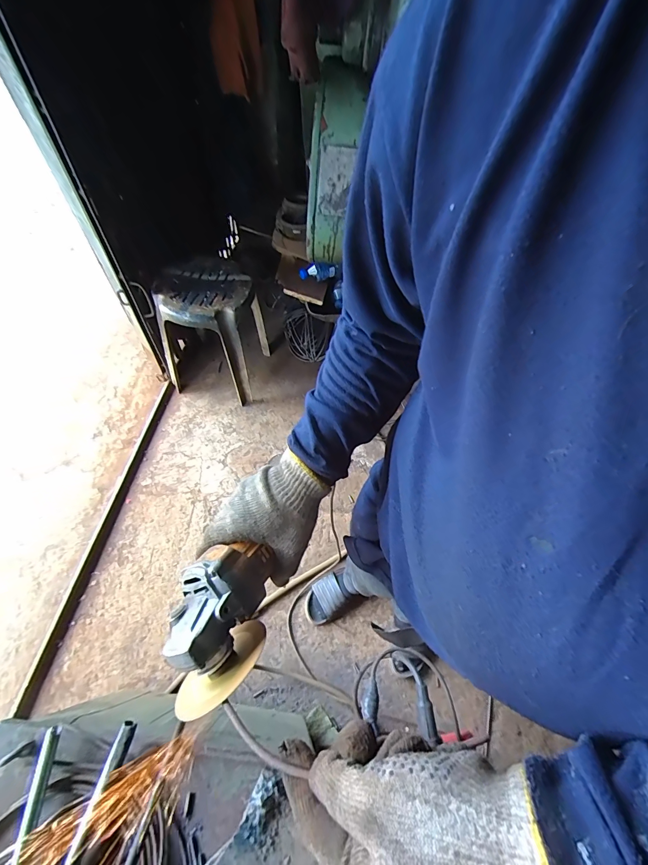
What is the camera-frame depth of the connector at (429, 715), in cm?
68.9
